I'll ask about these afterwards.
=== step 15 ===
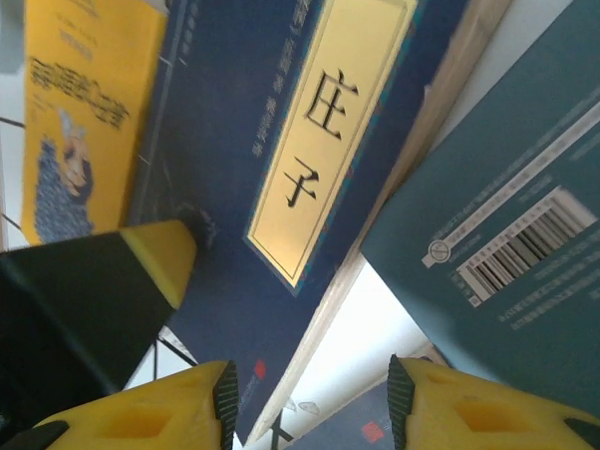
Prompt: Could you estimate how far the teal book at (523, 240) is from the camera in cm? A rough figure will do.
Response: 9 centimetres

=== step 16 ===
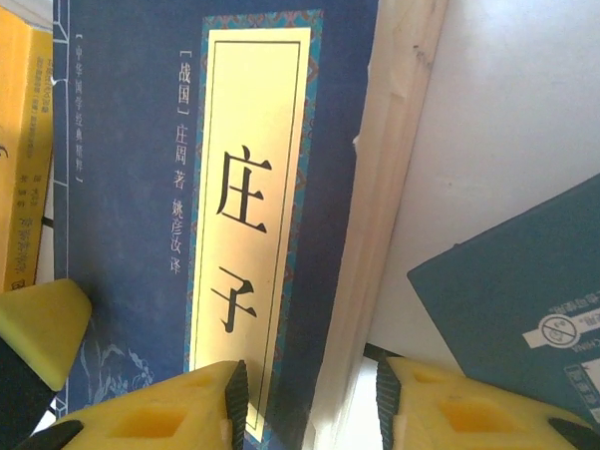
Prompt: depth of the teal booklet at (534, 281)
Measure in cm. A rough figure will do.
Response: 7 centimetres

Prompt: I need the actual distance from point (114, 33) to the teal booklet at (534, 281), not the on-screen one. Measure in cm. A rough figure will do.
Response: 13 centimetres

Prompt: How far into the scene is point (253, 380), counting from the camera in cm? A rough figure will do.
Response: 10 centimetres

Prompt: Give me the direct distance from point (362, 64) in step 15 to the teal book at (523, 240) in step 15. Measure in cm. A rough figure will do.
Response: 6 centimetres

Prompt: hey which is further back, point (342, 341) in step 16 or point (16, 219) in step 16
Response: point (16, 219) in step 16

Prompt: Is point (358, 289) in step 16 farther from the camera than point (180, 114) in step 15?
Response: no

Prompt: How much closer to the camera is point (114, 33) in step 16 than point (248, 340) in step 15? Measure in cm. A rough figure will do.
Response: 4 centimetres

